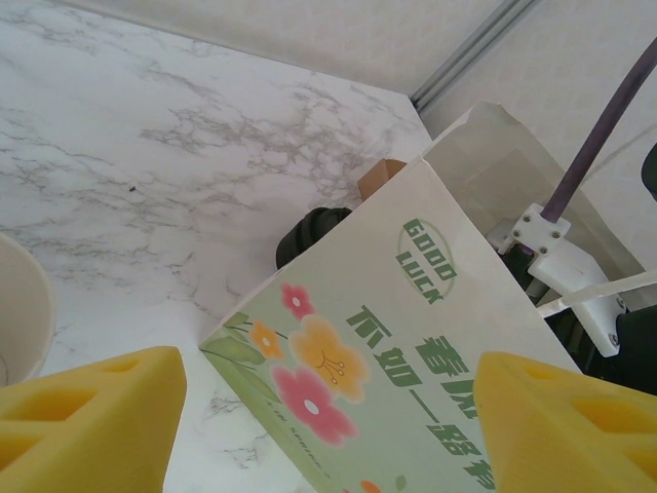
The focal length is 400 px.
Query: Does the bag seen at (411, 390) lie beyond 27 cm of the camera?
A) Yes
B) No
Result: B) No
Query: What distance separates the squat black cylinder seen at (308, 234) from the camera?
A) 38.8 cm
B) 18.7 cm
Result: A) 38.8 cm
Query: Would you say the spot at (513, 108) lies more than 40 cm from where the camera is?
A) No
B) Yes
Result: B) Yes
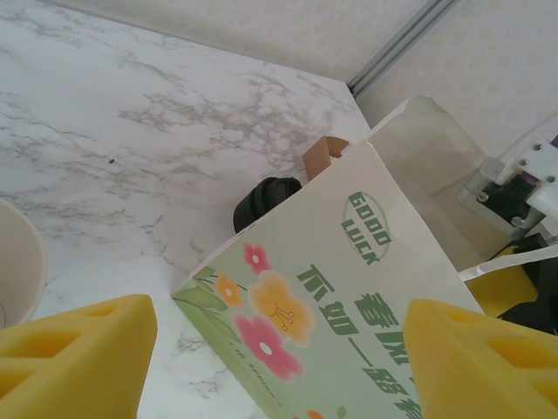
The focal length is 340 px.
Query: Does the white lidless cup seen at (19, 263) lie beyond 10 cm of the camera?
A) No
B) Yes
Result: B) Yes
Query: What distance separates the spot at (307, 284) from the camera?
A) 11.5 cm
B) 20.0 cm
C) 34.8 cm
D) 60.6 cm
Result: B) 20.0 cm
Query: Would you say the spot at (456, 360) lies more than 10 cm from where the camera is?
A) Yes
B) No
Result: B) No
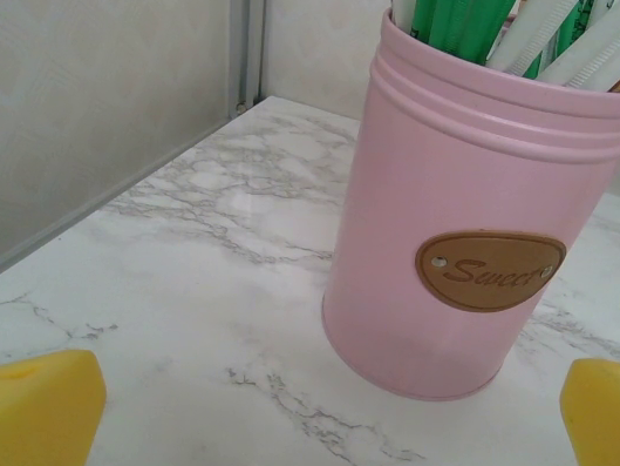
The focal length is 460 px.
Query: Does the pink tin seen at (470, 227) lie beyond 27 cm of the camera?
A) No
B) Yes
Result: A) No
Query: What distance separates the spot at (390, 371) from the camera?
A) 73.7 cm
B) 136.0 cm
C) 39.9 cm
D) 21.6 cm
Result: D) 21.6 cm
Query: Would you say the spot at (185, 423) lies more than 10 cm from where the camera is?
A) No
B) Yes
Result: B) Yes
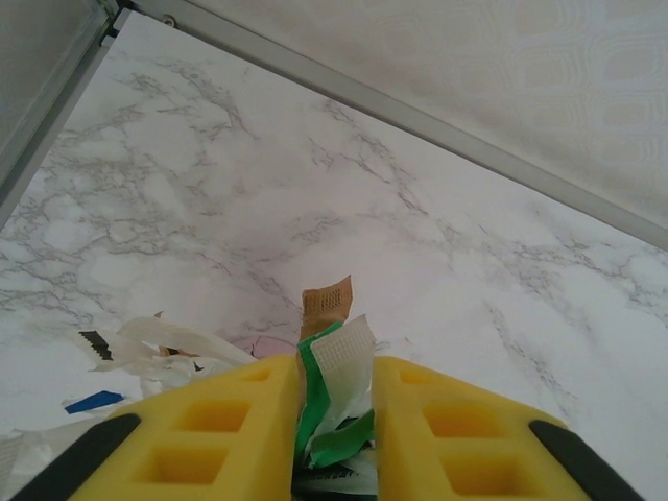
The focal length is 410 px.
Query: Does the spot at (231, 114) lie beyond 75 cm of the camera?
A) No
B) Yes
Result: A) No
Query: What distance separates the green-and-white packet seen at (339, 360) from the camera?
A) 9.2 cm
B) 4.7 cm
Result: A) 9.2 cm
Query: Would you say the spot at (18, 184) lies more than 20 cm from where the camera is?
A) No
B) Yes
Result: B) Yes
